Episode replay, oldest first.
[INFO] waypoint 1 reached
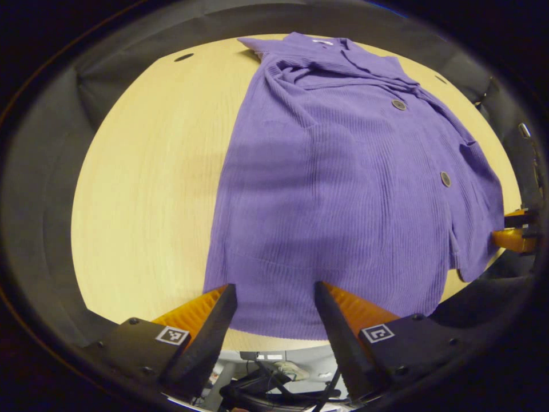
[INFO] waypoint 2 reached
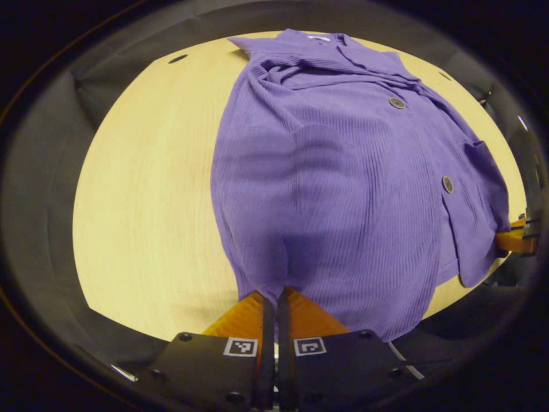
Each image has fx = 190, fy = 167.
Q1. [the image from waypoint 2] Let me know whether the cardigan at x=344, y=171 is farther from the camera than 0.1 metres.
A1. Yes

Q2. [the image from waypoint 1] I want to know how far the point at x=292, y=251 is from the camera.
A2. 0.15 metres

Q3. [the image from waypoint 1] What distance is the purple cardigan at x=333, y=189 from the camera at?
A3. 0.16 metres

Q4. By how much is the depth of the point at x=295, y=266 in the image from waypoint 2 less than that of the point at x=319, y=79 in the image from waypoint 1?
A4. 0.06 metres

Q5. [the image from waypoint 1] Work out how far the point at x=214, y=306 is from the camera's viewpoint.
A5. 0.10 metres

